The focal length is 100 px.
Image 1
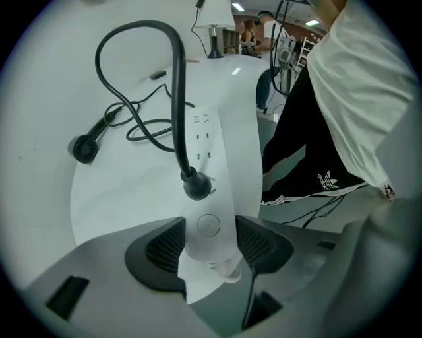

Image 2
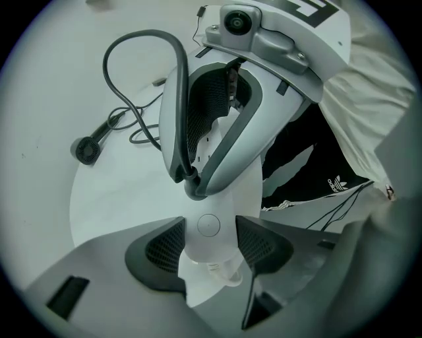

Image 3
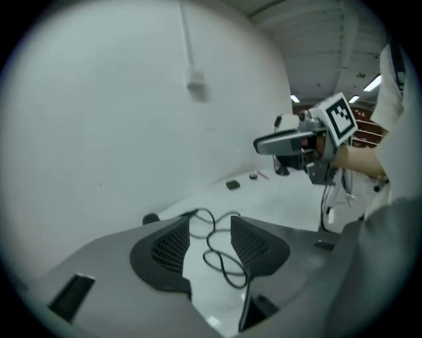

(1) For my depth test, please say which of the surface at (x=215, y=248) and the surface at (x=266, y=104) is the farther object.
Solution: The surface at (x=266, y=104).
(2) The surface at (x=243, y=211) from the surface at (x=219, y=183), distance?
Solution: About 25.3 centimeters.
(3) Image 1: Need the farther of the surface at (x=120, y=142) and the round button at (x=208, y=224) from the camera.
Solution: The surface at (x=120, y=142).
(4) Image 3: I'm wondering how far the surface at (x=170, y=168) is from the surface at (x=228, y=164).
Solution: About 36.9 centimeters.
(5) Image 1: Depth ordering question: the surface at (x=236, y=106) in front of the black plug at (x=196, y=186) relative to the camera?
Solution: No.
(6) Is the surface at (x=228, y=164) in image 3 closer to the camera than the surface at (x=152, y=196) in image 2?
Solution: No.
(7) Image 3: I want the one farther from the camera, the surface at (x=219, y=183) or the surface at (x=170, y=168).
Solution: The surface at (x=219, y=183).
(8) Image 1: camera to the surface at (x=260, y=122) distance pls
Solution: About 114.4 centimeters.
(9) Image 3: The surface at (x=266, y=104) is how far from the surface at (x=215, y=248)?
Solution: About 114.8 centimeters.
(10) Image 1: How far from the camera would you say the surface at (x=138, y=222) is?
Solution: About 13.4 centimeters.
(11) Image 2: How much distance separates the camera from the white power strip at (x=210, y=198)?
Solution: About 7.7 centimeters.
